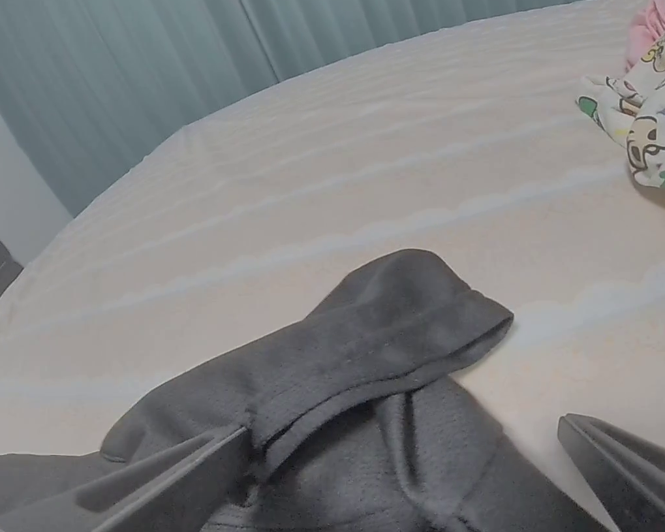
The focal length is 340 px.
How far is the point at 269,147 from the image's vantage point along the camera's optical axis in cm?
39.2

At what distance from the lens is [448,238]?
0.149m

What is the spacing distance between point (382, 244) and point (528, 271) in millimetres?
72

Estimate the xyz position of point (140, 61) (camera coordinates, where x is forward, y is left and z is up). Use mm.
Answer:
(1310, 898, 901)

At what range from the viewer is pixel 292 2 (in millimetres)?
1082

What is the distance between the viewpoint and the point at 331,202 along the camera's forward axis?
8.69 inches

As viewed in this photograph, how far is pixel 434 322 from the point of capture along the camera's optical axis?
9.9cm

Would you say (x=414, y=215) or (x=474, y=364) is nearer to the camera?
(x=474, y=364)

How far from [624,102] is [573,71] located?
161mm

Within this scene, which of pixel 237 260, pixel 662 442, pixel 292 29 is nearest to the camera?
pixel 662 442

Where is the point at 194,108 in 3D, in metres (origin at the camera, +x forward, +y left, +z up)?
(1.430, 0.642, 0.699)

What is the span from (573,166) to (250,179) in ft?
0.902

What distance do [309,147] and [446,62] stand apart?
275 millimetres

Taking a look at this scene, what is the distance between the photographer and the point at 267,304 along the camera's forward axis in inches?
6.61

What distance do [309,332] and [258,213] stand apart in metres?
0.167

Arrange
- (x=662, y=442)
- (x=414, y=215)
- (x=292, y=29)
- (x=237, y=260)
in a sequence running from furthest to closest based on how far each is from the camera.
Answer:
(x=292, y=29) > (x=237, y=260) > (x=414, y=215) > (x=662, y=442)

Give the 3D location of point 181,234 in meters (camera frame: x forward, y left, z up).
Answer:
(0.293, 0.135, 0.027)

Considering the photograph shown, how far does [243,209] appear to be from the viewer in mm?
274

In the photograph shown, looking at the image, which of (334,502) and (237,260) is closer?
(334,502)

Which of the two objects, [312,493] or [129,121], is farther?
[129,121]

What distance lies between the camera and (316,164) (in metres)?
0.284

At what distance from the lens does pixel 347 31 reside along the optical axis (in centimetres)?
112.3
